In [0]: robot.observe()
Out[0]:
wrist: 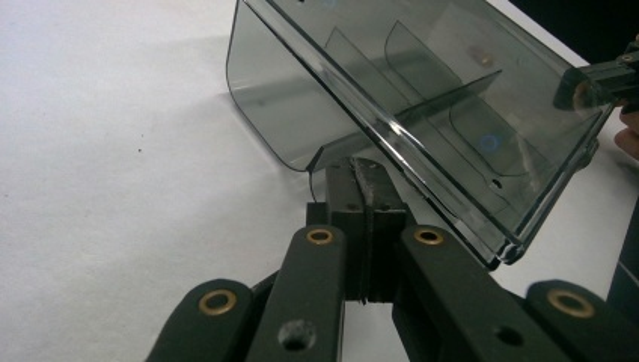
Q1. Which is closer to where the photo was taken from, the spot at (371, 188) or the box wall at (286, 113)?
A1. The closer one is the spot at (371, 188).

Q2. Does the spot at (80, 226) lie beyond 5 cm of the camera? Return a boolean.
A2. true

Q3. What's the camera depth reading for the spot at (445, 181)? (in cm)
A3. I'd say 8.6 cm.

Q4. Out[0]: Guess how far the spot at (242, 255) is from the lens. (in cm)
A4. Approximately 11.0 cm.

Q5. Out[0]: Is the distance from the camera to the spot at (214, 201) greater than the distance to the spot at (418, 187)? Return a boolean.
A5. true

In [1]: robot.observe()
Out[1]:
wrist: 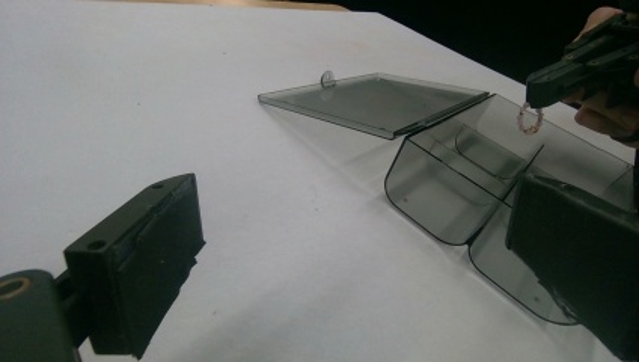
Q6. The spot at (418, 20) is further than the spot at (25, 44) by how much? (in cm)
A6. It's 69.8 cm deeper.

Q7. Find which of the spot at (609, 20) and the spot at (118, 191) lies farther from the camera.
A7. the spot at (609, 20)

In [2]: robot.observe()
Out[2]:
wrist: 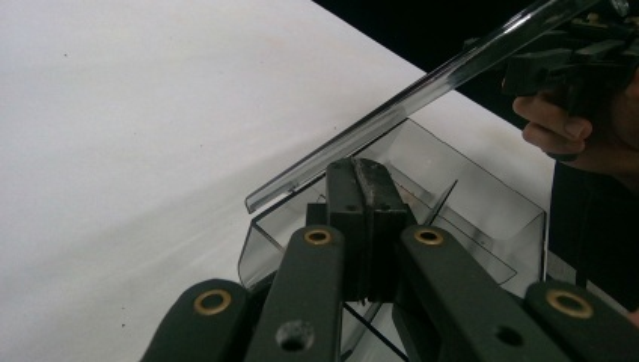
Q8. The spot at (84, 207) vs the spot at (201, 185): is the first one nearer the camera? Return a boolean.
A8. true

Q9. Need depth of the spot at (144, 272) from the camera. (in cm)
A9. Around 14.6 cm.

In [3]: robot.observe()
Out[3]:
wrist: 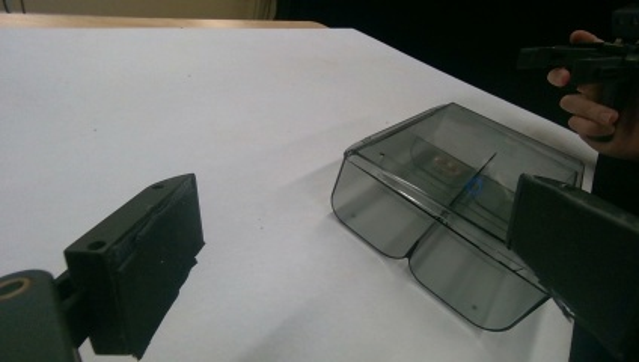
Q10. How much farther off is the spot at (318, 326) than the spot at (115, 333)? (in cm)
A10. Roughly 9.5 cm.

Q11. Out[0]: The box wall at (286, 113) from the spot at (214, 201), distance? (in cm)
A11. Close to 4.3 cm.

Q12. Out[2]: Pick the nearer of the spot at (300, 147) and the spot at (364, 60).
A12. It looks like the spot at (300, 147) is nearer.

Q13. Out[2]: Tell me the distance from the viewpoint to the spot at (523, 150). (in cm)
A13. Maybe 44.6 cm.

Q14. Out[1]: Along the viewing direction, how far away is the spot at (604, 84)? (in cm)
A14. It's 25.8 cm away.

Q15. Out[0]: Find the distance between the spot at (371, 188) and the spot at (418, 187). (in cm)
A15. 1.5 cm or so.

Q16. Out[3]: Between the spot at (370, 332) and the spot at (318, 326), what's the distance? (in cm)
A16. They're about 2.6 cm apart.

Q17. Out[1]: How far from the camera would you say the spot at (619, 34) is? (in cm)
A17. About 26.5 cm from the camera.

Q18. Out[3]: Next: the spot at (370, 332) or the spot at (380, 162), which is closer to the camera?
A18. The spot at (370, 332).

